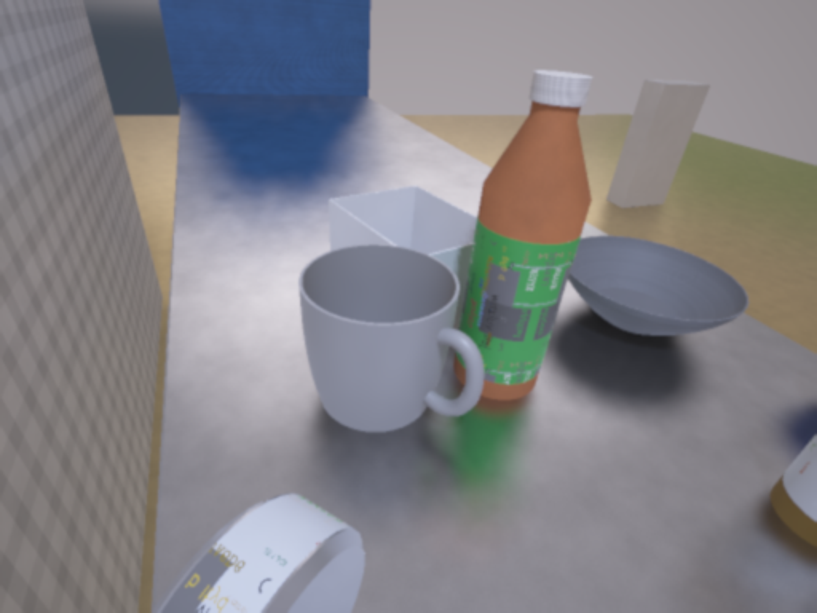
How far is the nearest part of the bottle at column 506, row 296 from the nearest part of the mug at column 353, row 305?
0.015 meters.

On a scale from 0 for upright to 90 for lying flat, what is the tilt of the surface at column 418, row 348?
1°.

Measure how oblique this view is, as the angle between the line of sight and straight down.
57°.

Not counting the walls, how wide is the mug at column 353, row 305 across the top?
0.092 meters.

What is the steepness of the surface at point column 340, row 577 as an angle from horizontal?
90°.

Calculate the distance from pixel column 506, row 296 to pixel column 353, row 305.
0.113 meters.

